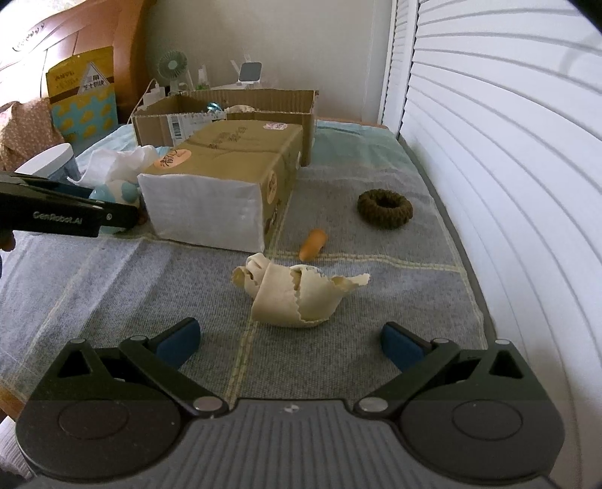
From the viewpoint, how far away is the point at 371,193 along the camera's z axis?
0.229m

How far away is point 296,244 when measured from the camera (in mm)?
206

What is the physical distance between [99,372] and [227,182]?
13.2 cm

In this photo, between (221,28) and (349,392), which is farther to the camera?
(221,28)

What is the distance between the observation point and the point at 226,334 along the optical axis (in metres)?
0.151

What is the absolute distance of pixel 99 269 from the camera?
0.603 feet

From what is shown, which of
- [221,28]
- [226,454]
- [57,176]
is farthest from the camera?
[221,28]

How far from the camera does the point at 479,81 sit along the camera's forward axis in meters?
0.179

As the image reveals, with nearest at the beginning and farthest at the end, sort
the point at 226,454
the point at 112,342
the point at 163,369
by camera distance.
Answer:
1. the point at 226,454
2. the point at 163,369
3. the point at 112,342

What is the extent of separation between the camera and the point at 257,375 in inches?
5.25

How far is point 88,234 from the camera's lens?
137 mm

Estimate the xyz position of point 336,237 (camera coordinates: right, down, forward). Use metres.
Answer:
(0.034, -0.016, 0.211)

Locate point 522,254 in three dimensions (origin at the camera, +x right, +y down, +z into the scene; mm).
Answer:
(153, -3, 140)

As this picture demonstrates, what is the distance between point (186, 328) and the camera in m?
0.120

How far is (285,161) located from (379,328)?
139 mm

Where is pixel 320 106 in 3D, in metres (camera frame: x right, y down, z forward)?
(0.103, -0.559, 0.917)

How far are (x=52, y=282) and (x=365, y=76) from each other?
1027 millimetres

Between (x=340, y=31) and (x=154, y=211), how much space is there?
3.091 feet

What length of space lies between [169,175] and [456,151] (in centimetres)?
27.5

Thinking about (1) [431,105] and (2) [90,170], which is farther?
(1) [431,105]

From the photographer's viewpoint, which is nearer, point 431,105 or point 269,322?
point 269,322

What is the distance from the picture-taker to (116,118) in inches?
30.00

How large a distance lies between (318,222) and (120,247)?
0.167 meters
